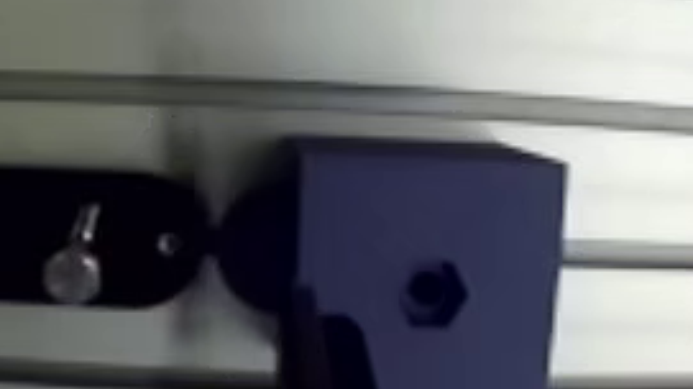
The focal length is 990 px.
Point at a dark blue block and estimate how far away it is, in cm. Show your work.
Position in the image: (428, 234)
Opposite edges: (297, 276), (555, 286)
Size in the image = sqrt((555 - 297)**2 + (286 - 276)**2) = 258 px
Physical size ~ 7.3 cm
Depth = focal length * physical size / size in the image = 990 * 7.3 / 258 = 28.0 cm
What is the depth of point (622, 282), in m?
0.333
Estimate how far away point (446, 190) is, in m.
0.259
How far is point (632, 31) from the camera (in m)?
0.321
